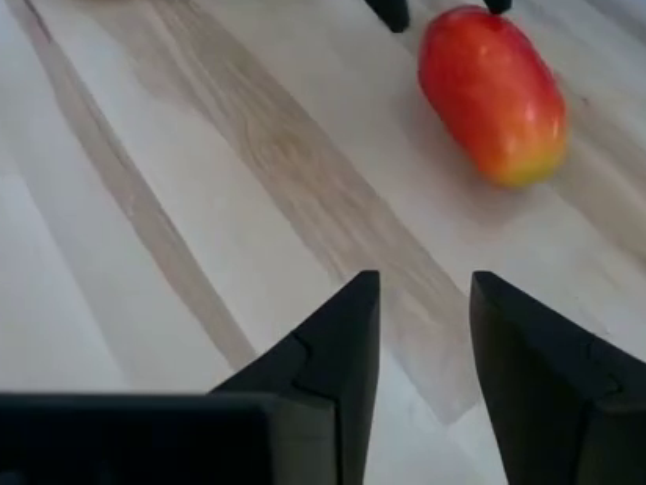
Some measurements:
Query: What gripper opening do I need for the large red fruit?
Result: Approximately 5.5 cm.
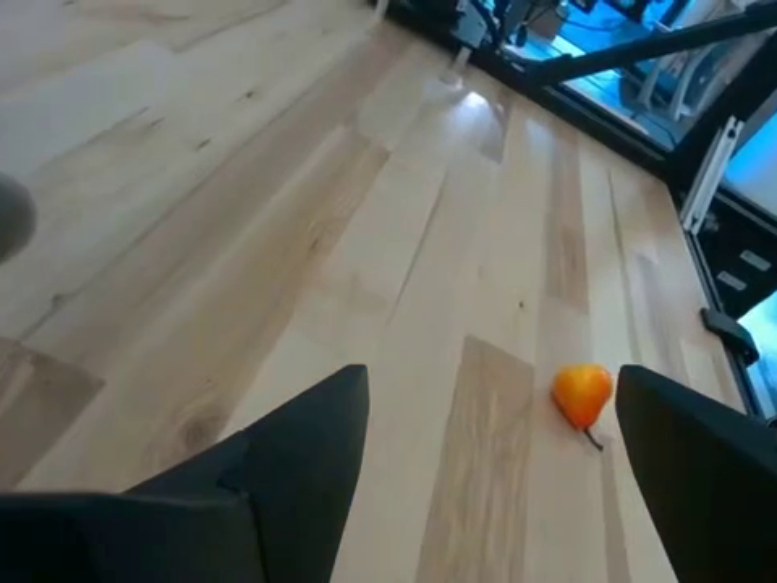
Query: What gripper opening do I need for the orange fruit?
Result: Approximately 3.0 cm.
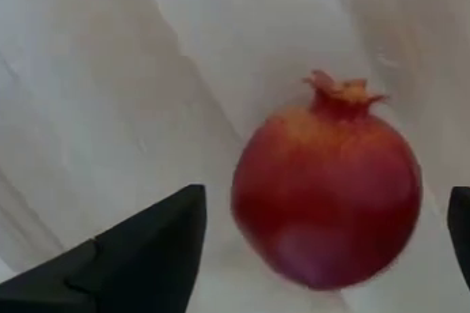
Query: What gripper opening do I need for the round red pomegranate-shaped toy fruit?
Result: Approximately 4.5 cm.
